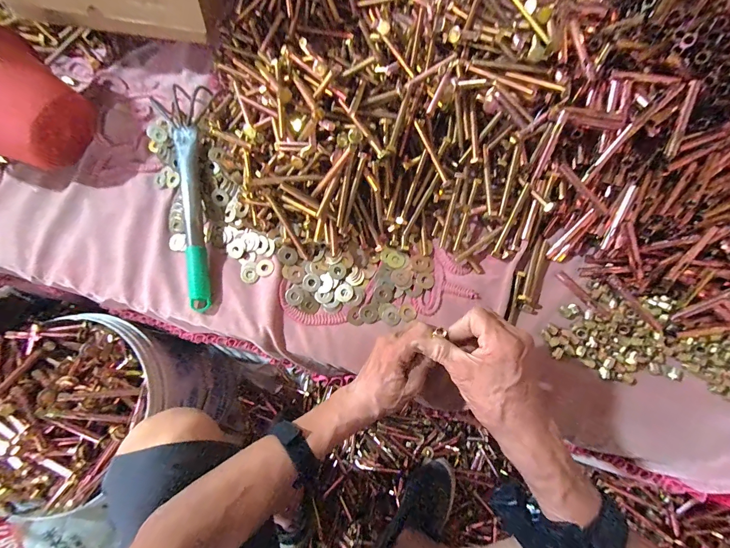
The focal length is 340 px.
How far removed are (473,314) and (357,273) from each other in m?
0.187

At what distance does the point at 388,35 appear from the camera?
526mm

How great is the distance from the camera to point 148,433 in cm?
35.1

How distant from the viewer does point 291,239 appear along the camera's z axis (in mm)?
458

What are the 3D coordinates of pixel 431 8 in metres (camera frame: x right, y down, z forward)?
(0.097, -0.389, 0.492)

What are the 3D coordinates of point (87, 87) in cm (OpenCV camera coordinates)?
(-46.1, -31.0, 55.8)

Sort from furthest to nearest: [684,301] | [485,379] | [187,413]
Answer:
[684,301] > [187,413] > [485,379]

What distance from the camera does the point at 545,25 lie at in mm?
453

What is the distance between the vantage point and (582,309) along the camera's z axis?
454mm

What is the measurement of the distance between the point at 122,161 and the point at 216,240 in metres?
0.211

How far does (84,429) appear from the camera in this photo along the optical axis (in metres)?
0.522

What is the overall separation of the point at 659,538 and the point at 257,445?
0.846 meters

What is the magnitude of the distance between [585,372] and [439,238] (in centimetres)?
25.5

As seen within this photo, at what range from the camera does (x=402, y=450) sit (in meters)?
0.759

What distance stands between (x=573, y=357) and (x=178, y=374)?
663 mm

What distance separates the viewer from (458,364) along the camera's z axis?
326 millimetres

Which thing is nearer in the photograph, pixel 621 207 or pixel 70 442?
pixel 621 207

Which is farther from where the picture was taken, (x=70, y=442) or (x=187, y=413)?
(x=70, y=442)

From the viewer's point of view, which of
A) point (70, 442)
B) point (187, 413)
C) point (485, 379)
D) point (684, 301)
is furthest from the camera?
point (70, 442)

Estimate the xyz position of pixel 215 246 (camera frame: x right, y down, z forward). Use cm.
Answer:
(-21.8, -4.1, 49.0)

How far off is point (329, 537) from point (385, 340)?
0.586 meters

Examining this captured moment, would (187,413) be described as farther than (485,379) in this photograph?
Yes

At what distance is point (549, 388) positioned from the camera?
42.9 cm
